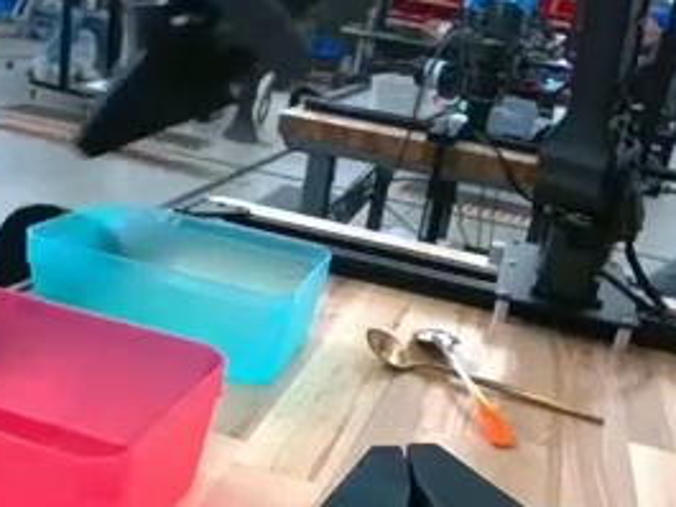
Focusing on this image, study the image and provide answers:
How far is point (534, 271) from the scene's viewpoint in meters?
0.79

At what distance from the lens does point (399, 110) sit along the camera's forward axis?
194.8 cm

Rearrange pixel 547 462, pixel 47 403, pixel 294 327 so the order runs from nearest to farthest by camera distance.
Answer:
1. pixel 47 403
2. pixel 547 462
3. pixel 294 327

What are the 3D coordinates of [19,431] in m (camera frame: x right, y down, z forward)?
(-0.167, 0.094, 0.425)

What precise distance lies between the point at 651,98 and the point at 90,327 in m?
0.52

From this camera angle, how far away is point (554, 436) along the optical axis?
531 mm

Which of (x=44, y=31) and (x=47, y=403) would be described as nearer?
(x=47, y=403)

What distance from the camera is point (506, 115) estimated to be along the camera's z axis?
189.6cm

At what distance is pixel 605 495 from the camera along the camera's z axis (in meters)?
0.47

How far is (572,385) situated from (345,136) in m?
1.25

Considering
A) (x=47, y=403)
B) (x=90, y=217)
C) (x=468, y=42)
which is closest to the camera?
(x=47, y=403)

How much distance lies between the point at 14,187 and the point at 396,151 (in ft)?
8.67

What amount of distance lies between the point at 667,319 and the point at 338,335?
1.004 feet

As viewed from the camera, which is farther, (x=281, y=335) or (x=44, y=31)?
(x=44, y=31)

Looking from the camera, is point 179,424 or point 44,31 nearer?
point 179,424

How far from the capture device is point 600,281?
0.75 metres

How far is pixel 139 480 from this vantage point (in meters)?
0.33

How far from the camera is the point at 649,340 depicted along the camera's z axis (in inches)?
28.51

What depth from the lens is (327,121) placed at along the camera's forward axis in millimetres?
1813

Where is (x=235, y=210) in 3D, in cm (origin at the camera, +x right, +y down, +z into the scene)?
(-10.5, -4.3, 86.3)

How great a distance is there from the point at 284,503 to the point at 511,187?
1.47 meters

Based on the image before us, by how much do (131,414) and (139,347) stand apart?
0.125 ft

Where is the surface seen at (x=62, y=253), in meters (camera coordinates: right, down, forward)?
(-0.180, 0.001, 0.542)
